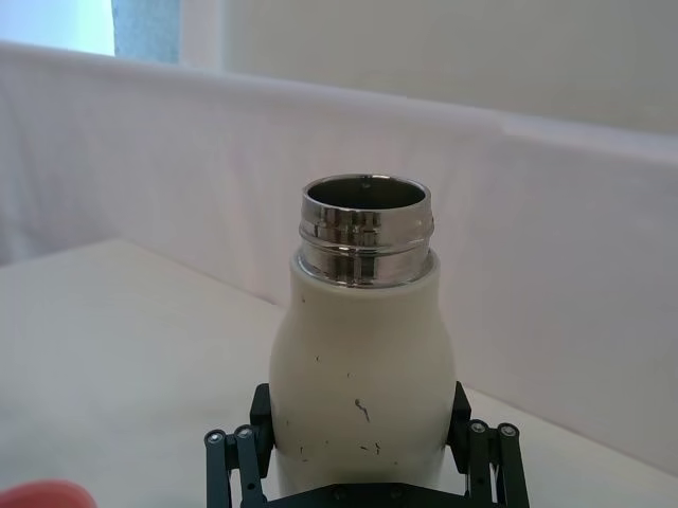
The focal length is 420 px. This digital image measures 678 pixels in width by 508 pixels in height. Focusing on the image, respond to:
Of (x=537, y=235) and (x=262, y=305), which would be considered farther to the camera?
(x=262, y=305)

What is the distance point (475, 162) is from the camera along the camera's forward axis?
16.00 inches

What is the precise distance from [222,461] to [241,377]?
1.091 ft

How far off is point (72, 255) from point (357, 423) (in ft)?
2.373

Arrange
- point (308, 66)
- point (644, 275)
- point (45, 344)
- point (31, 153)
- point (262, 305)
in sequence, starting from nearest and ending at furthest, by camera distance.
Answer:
point (644, 275)
point (45, 344)
point (308, 66)
point (262, 305)
point (31, 153)

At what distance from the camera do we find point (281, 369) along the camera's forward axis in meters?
0.140

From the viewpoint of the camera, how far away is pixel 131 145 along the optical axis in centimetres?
64.2

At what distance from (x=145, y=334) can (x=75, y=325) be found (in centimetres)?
8.7

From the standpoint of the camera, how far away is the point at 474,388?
1.578ft

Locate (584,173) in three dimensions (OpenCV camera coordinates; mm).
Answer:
(213, -77, 364)

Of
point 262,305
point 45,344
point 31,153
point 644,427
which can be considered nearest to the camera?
point 644,427

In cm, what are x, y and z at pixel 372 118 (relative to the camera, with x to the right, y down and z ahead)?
(3.2, -15.3, 44.7)

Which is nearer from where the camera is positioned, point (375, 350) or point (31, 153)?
point (375, 350)

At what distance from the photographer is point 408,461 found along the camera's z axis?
0.455ft

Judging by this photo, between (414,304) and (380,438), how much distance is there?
4.5 centimetres

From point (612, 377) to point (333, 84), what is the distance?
45.4 cm

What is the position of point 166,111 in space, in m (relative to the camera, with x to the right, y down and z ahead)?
(-0.248, -0.211, 0.587)

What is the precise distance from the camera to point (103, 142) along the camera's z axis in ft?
2.206

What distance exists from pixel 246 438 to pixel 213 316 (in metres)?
0.448

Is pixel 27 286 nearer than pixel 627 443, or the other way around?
pixel 627 443

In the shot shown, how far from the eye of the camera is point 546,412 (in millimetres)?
448

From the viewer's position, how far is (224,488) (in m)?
0.132

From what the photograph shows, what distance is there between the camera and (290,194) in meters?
0.526
